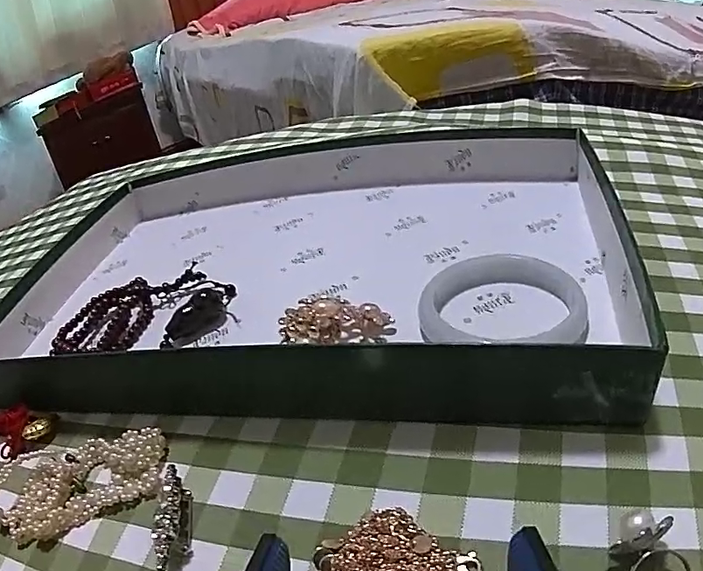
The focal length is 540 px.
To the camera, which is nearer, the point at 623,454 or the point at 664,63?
the point at 623,454

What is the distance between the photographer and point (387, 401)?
17.7 cm

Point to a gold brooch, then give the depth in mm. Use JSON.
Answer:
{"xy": [337, 322], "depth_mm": 219}

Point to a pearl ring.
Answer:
(654, 558)

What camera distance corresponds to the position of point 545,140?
1.031 feet

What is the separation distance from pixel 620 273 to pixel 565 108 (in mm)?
375

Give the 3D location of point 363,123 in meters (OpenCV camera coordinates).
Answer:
(0.010, -0.169, 0.539)

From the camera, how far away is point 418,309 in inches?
8.74

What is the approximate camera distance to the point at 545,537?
13.3 centimetres

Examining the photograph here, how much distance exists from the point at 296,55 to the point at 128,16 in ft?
6.221

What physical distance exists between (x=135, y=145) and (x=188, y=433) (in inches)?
86.32

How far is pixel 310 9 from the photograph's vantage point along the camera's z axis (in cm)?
195.9

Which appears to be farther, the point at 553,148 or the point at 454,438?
the point at 553,148

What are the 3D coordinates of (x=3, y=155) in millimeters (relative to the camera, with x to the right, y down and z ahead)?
(-1646, -726, 2133)

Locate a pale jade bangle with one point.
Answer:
(503, 304)

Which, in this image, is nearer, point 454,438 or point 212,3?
point 454,438

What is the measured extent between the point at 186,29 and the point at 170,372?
239.4 centimetres

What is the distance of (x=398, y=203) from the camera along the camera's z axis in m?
0.327

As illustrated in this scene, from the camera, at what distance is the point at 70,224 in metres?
0.480

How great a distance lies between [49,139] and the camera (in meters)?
1.912

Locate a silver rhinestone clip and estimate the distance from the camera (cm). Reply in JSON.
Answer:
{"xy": [173, 514], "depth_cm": 15.5}
